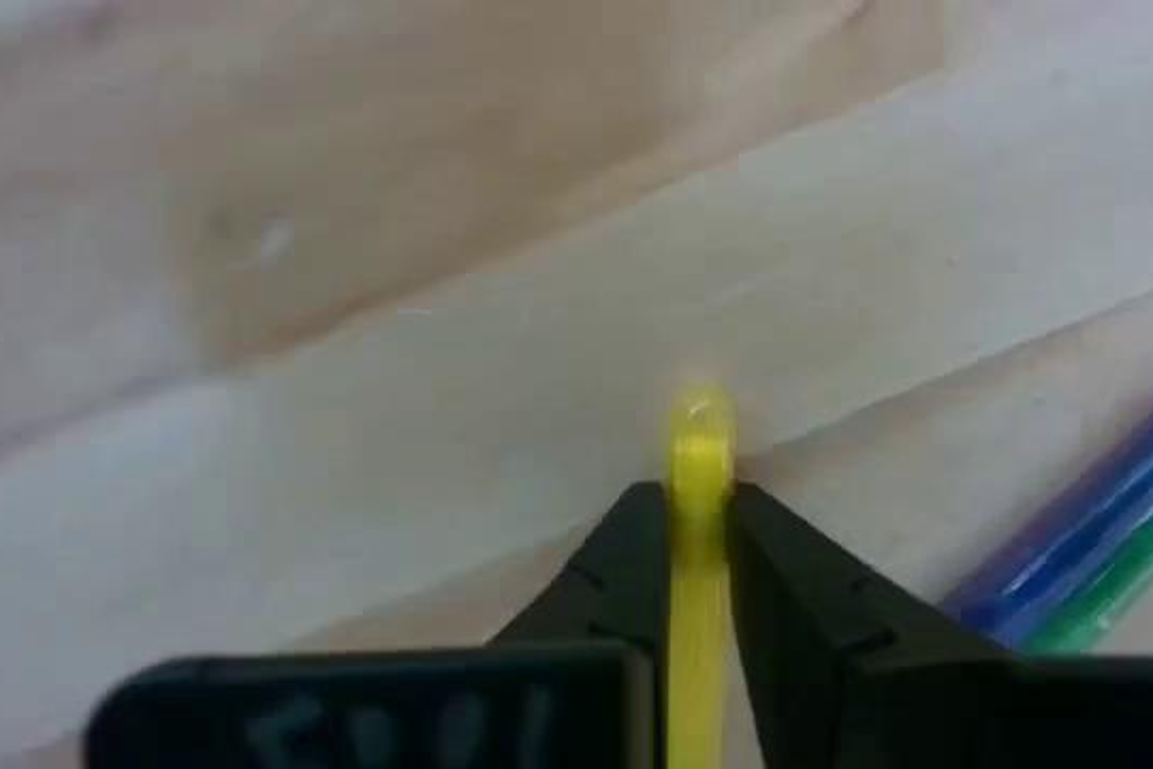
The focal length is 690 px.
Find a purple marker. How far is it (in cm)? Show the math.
Location: (1008, 597)
Edge pixels: (1081, 479), (1130, 532)
Size in the image = sqrt((1130 - 1081)^2 + (532 - 479)^2) = 72 px
Actual size ≈ 1.2 cm
Distance = focal length * actual size / size in the image = 690 * 1.2 / 72 = 11.5 cm
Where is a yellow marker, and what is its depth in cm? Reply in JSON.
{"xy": [705, 417], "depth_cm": 10.0}
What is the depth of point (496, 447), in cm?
9.9
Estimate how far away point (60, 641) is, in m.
0.103
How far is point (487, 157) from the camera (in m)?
0.083
